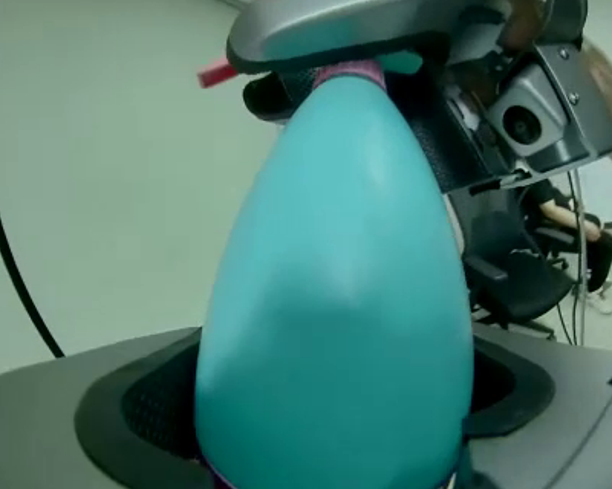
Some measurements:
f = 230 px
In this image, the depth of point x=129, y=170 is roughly 34 inches.
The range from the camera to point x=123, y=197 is 34 inches.
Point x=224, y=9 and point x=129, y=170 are 55 inches apart.
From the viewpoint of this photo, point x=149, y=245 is 39 inches away.
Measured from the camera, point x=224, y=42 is 47 inches away.
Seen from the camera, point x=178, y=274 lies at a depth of 44 inches.
